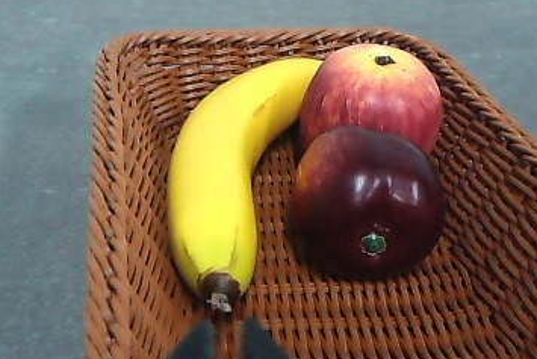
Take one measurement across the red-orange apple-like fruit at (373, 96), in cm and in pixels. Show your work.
Actual size ~ 6.5 cm
Opposite edges: (306, 94), (443, 99)
Apparent size = sqrt((443 - 306)**2 + (99 - 94)**2) = 137 px
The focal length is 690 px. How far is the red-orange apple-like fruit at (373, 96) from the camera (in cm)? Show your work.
Depth = focal length * actual size / apparent size = 690 * 6.5 / 137 = 32.7 cm
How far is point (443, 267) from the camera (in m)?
0.31
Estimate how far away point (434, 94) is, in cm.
33.2
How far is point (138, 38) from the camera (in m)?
0.38
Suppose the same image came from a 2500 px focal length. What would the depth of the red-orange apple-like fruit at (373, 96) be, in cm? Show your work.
Depth = focal length * actual size / apparent size = 2500 * 6.5 / 137 = 118.6 cm
